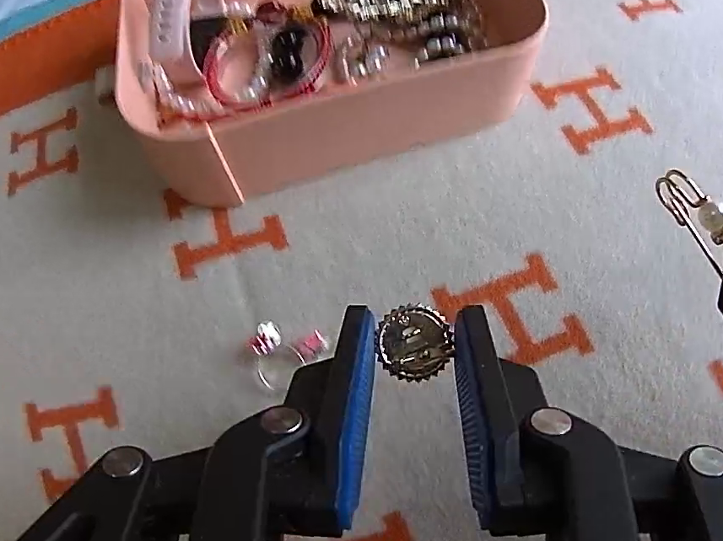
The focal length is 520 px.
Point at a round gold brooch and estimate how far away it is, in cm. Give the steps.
Location: (414, 349)
Opposite edges: (412, 382), (418, 304)
Span in pixels = √((418 - 412)² + (382 - 304)²) = 78 px
Physical span ≈ 2.0 cm
Distance from the camera = focal length · physical span / span in pixels = 520 · 2.0 / 78 = 13.3 cm
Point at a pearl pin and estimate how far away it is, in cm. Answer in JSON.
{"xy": [711, 216], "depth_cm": 11.0}
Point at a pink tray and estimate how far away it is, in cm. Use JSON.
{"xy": [341, 145], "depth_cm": 19.7}
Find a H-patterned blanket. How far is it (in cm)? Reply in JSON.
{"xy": [576, 212], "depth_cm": 20.5}
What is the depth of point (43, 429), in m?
0.15
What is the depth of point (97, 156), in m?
0.21
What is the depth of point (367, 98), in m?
0.18
